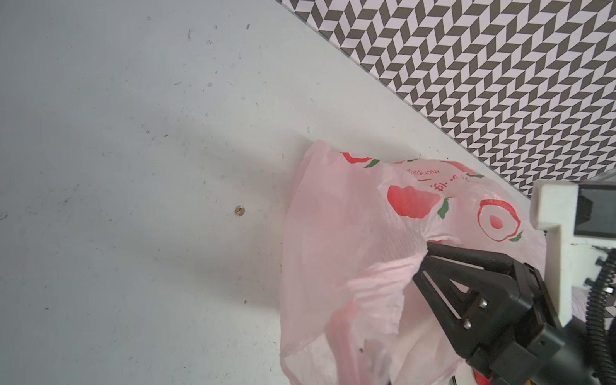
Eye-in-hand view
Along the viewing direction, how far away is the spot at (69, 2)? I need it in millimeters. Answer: approximately 329 millimeters
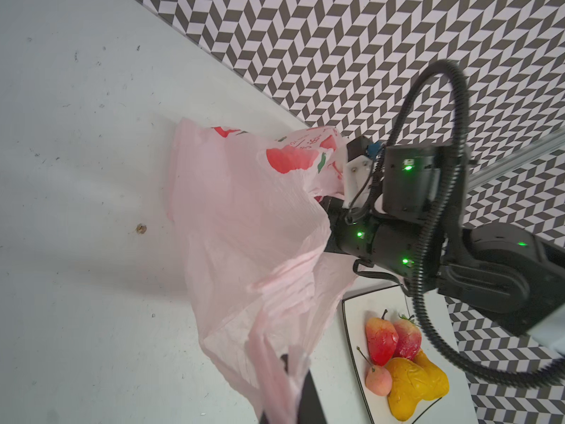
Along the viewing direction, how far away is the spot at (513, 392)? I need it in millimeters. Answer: approximately 569 millimeters
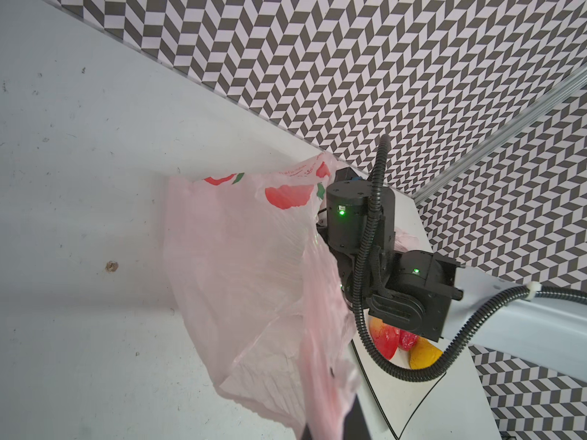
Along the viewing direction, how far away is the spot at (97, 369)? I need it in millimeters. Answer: approximately 246 millimeters
